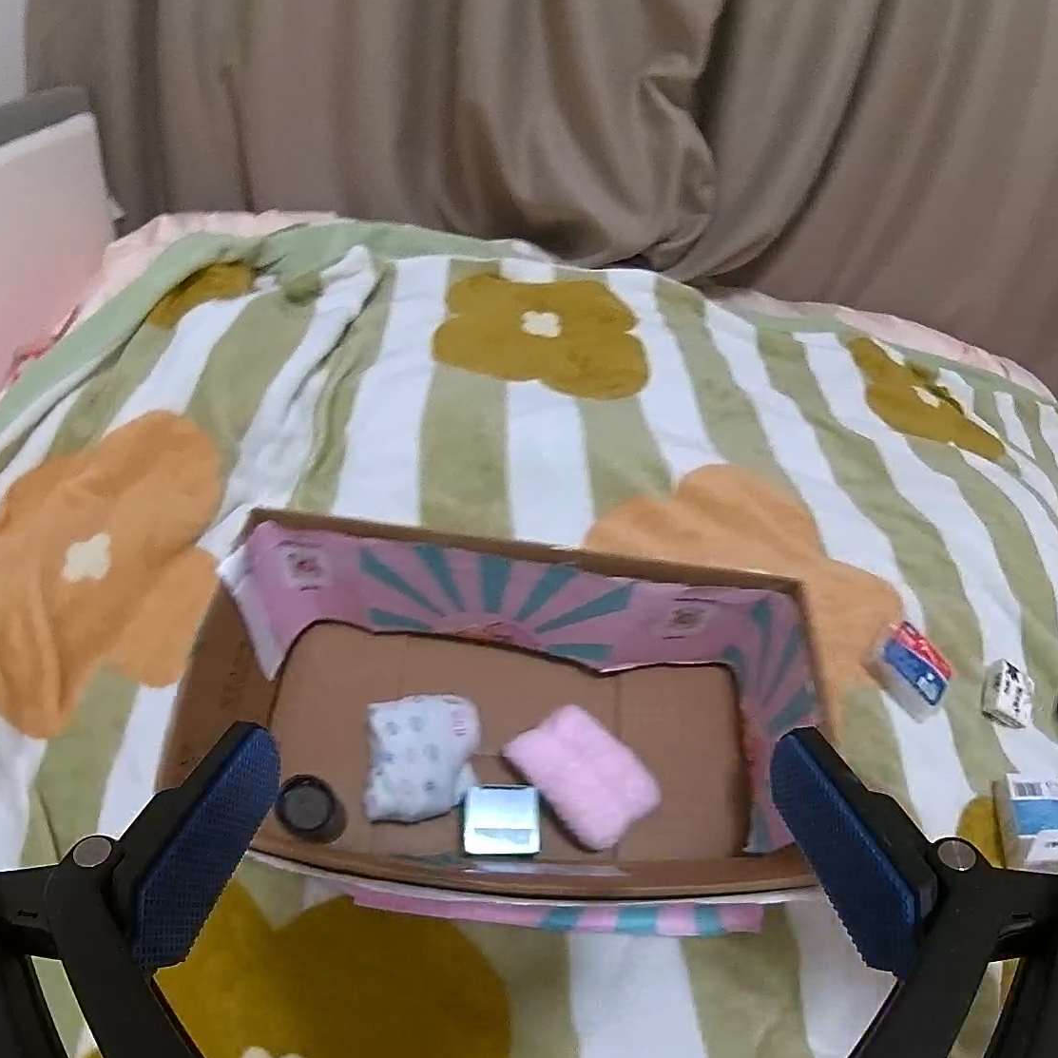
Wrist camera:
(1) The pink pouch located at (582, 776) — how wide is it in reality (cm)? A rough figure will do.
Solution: 6
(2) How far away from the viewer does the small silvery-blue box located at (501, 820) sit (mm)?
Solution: 298
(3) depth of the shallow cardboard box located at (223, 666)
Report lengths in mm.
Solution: 288
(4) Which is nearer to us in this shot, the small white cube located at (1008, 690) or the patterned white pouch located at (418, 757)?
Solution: patterned white pouch
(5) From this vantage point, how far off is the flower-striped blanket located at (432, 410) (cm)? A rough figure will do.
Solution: 52
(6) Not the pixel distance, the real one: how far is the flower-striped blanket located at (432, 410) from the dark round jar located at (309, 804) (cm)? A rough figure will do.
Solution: 36
